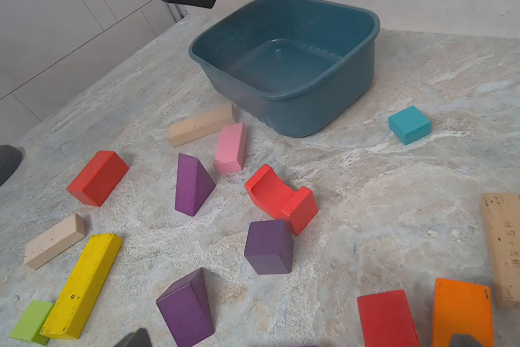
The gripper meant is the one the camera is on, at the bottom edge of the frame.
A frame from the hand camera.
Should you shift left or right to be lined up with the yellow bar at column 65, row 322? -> left
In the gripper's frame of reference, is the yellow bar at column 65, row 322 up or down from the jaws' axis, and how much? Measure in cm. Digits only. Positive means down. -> 13.7
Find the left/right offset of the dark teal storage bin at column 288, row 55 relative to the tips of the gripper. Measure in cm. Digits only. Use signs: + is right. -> -2.1
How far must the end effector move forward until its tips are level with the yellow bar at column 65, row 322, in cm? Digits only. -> 11.4
